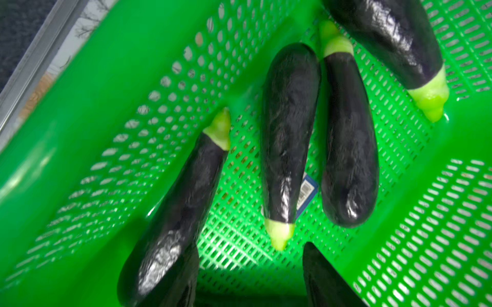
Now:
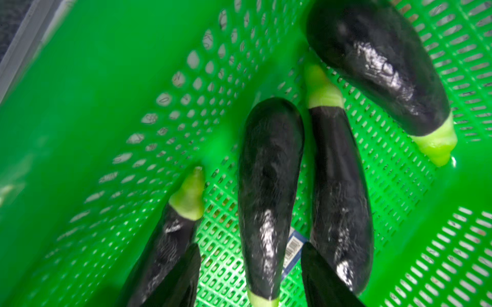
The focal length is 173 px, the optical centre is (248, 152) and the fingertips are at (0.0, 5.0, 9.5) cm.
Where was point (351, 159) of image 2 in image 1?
[361, 96]
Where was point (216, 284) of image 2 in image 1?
[235, 222]
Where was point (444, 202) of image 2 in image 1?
[438, 154]
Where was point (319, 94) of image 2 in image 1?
[334, 43]
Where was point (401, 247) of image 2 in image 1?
[402, 196]
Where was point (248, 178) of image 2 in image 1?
[274, 106]
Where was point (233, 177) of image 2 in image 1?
[255, 121]
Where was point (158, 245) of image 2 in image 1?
[194, 165]
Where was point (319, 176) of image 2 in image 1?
[332, 114]
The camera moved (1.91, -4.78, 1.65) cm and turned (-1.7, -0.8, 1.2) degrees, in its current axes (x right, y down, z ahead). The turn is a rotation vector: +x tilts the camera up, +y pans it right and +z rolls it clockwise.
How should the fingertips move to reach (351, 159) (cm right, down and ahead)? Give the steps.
In image 1: (361, 96)
Lens distortion: small
With the camera's turn undone = (361, 96) rotated by (1.7, 0.8, -1.2) degrees = (364, 87)
Disparity in y = 87 - 159 = -72 px
Pixels from centre = 87 - 152 = -65 px
Depth = (focal length * move down - pixels from centre * move ahead) / disparity = (173 * (-4.78) - (-65) * 1.65) / (-72) = (-826.94 - (-107.25)) / (-72) = -719.69 / (-72) = 10.0 cm
Right of the camera = (x - centre x) * depth / focal length = (351 - 248) * 10.0 / 173 = 6.0 cm
Down from the camera = (y - centre y) * depth / focal length = (159 - 152) * 10.0 / 173 = 0.4 cm
From the fingertips = (right, down, depth) - fingertips = (6.0, 0.4, 10.0) - (0.0, 5.0, 9.5) = (6.0, -4.6, 0.5) cm
Would closing now pinch that exact spot? no
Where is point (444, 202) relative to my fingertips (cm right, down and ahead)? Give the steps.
In image 1: (438, 154)
Lens distortion: small
With the camera's turn undone = (438, 154) rotated by (1.7, 0.8, -1.2) degrees = (443, 145)
Disparity in y = 145 - 202 = -57 px
Pixels from centre = 145 - 152 = -7 px
Depth = (focal length * move down - pixels from centre * move ahead) / disparity = (173 * (-4.78) - (-7) * 1.65) / (-57) = (-826.94 - (-11.55)) / (-57) = -815.39 / (-57) = 14.3 cm
Right of the camera ≈ 16.3 cm
Down from the camera ≈ 3.9 cm
From the fingertips = (right, down, depth) - fingertips = (16.3, 3.9, 14.3) - (0.0, 5.0, 9.5) = (16.3, -1.1, 4.8) cm
Would closing now pinch that exact spot? no
